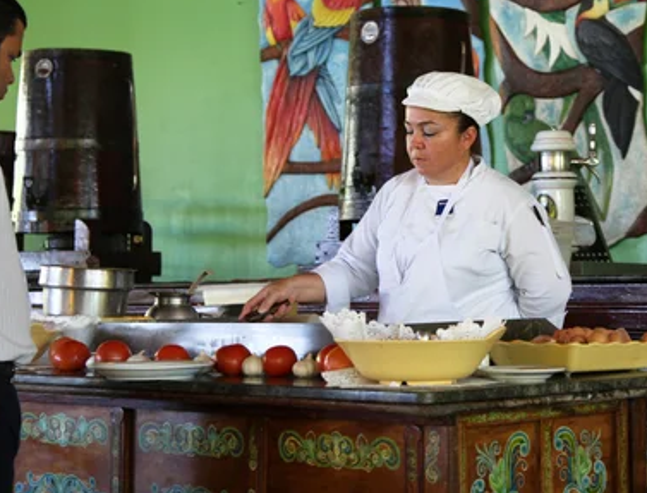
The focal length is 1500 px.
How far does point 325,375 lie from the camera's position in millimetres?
3225

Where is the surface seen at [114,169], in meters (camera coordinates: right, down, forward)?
(-0.97, -0.36, 6.95)

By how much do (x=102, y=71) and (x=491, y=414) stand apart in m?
4.34

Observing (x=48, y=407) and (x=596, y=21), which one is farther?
(x=596, y=21)

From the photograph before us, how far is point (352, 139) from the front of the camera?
612 centimetres

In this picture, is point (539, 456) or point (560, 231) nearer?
point (539, 456)

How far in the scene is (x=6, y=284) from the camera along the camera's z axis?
9.30 feet

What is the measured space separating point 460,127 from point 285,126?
12.4 ft

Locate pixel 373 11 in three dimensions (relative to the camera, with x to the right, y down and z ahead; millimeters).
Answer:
(205, -969, 6144)

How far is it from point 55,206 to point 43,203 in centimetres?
6

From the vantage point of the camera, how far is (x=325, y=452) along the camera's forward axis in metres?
3.10

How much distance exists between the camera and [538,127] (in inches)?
269

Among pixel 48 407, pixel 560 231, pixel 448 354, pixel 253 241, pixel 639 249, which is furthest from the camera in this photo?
pixel 253 241

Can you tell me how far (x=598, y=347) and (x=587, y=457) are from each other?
24cm

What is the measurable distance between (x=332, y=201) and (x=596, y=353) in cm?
427

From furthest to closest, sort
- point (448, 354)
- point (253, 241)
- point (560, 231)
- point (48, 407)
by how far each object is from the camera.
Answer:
point (253, 241)
point (560, 231)
point (48, 407)
point (448, 354)

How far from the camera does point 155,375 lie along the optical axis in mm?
3381

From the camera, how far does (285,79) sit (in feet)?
25.5

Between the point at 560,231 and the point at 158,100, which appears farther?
the point at 158,100

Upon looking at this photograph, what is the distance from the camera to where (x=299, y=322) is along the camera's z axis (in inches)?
146

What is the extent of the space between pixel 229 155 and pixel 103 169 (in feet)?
4.25

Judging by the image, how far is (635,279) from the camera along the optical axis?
507 centimetres

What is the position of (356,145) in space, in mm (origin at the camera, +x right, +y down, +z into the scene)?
(133, -413, 6091)
